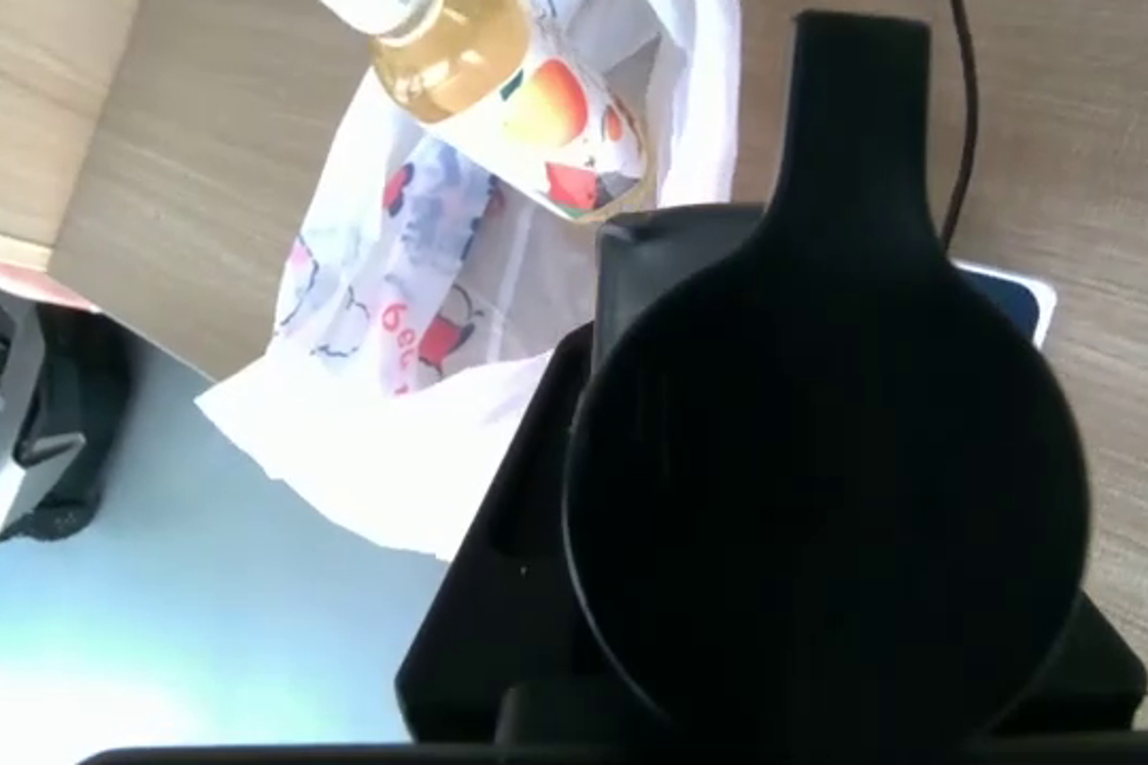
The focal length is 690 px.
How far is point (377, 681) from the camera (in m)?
1.162
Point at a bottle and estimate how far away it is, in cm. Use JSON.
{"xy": [513, 96], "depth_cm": 27.3}
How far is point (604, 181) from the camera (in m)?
0.343
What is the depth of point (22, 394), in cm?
137.6
